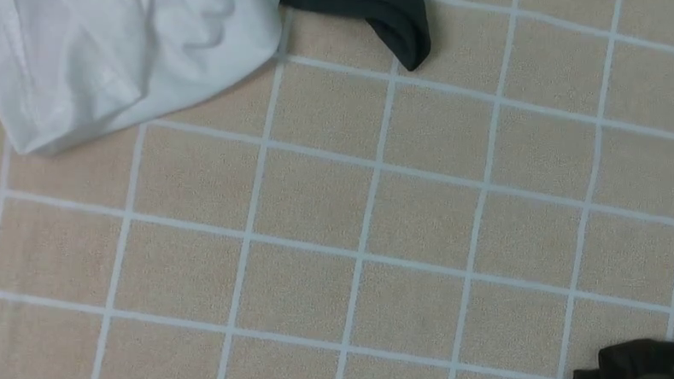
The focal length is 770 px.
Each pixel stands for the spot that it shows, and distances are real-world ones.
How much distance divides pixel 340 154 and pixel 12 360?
0.15 meters

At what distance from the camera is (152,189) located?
0.32 metres

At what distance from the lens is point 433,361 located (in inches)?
12.65

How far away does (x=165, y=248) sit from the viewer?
31.7 cm

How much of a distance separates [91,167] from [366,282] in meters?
0.12

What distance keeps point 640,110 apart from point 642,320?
0.309 ft

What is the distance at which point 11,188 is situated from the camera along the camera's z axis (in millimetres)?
315

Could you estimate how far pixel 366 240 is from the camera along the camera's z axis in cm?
32.4

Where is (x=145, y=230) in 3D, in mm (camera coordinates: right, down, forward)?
(-76, 17, 318)

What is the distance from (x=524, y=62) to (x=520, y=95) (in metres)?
0.01

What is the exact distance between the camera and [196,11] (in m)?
0.32

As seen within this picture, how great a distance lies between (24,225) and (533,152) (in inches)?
8.28

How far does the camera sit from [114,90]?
31.3 centimetres

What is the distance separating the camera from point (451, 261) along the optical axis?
32.6cm

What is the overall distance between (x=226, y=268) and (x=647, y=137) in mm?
193

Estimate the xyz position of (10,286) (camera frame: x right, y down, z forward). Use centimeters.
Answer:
(-12.6, 3.8, 31.2)

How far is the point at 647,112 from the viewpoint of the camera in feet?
1.11

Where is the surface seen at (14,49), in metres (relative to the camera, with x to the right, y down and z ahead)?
(-0.122, -0.053, 0.311)
